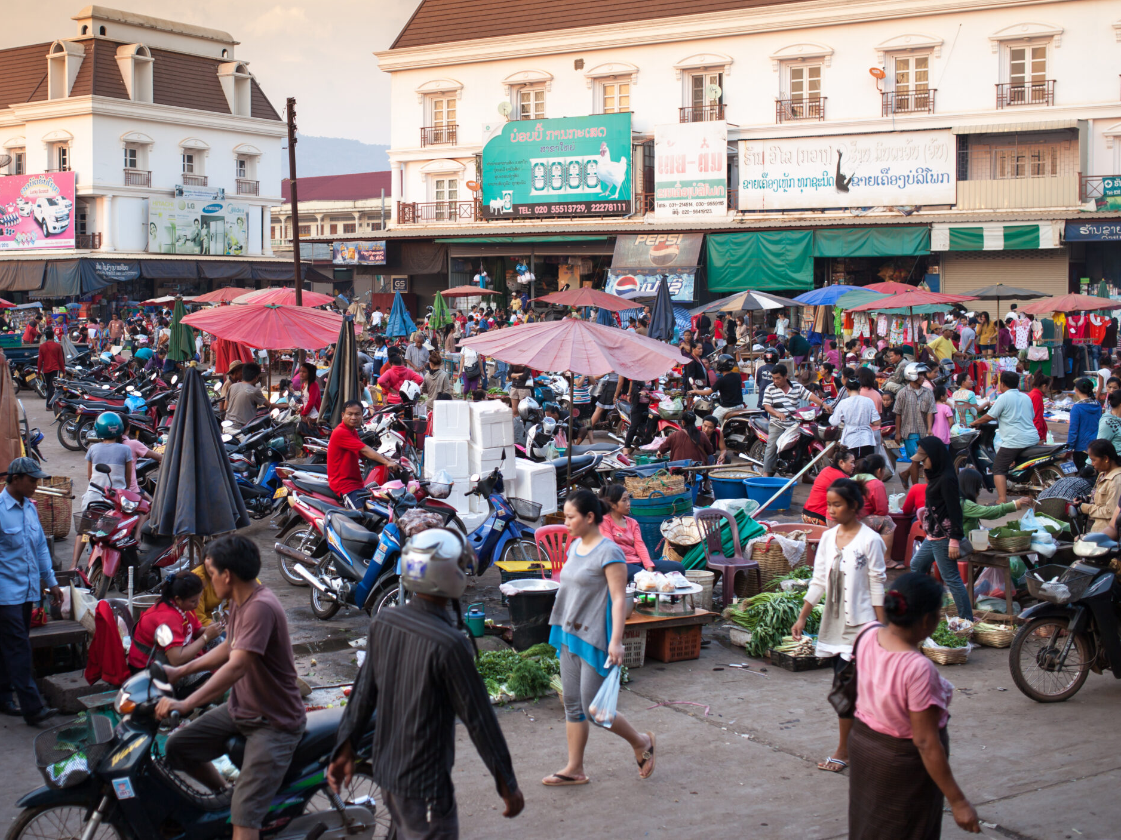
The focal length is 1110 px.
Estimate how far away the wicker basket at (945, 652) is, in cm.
723.0
